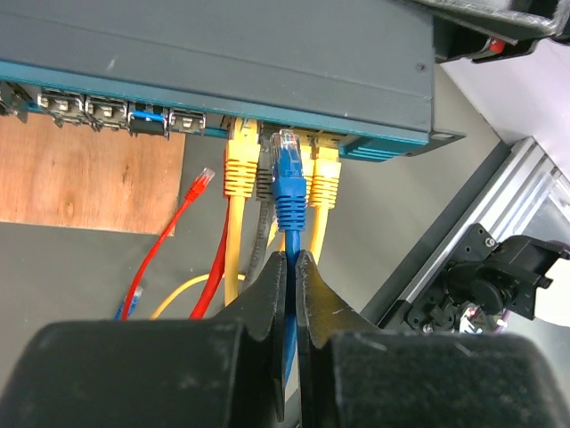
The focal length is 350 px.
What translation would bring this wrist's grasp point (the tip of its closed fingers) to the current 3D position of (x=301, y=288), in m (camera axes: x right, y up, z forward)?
(0.003, -0.002, -0.048)

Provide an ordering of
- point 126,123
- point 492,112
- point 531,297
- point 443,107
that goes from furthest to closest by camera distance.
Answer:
point 492,112
point 443,107
point 531,297
point 126,123

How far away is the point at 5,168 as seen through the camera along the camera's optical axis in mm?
353

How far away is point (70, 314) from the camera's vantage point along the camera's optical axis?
362 mm

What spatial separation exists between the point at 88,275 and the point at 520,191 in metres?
0.654

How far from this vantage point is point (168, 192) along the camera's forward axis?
40.1cm

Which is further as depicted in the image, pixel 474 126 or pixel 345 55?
pixel 474 126

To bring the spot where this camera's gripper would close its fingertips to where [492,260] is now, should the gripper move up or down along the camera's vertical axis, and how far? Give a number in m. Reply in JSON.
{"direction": "down", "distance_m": 0.034}

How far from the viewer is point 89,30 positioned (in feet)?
0.388

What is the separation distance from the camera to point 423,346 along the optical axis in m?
0.032

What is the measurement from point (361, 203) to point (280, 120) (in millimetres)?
363

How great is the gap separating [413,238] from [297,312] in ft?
1.511

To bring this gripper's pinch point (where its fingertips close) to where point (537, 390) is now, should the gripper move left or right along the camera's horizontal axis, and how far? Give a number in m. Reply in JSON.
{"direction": "right", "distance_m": 0.021}

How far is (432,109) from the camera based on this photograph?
161 mm

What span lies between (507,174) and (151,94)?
620mm

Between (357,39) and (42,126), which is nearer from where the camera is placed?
(357,39)

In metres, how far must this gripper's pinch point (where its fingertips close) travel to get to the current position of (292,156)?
0.044

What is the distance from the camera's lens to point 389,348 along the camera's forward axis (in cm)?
3.2

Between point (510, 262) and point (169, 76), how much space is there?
1.324 ft

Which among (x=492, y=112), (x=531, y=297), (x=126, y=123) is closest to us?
(x=126, y=123)

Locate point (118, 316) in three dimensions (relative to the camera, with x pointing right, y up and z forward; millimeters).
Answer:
(-185, -110, 372)

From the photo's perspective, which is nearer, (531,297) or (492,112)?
(531,297)

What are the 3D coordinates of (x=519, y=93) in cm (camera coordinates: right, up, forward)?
(38.4, 20.2, 57.4)

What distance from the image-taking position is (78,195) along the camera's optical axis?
14.60 inches

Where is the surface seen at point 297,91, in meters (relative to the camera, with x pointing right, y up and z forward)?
(0.003, 0.050, 0.140)

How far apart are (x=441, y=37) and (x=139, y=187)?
1.073 feet

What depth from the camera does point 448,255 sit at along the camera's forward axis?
514 mm
